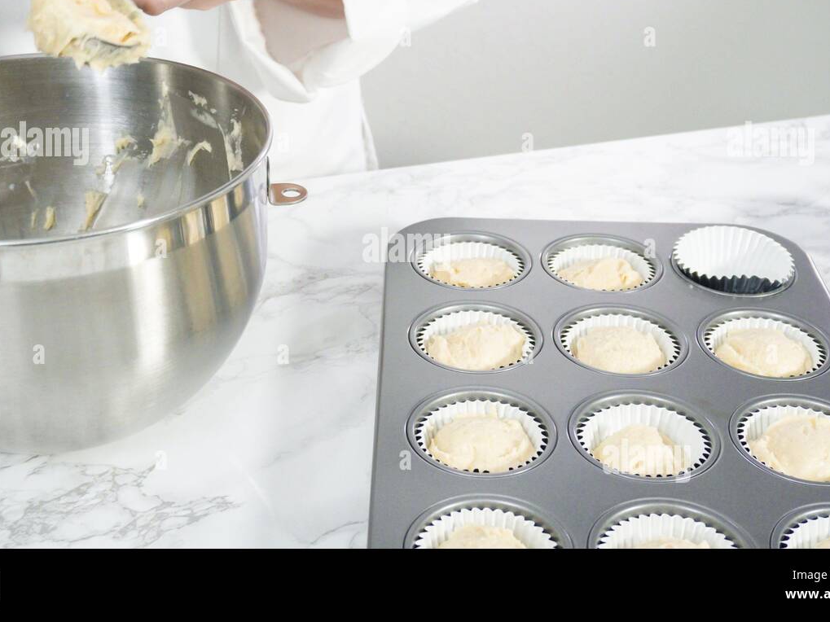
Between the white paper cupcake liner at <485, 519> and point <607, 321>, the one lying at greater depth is point <607, 321>.
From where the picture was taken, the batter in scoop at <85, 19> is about 668 mm away.
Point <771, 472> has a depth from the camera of 665 mm.
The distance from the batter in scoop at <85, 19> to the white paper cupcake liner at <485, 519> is 303 mm.
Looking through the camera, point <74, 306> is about 608 mm away.
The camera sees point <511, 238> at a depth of 842 mm.
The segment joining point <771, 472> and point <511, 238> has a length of 240 mm.
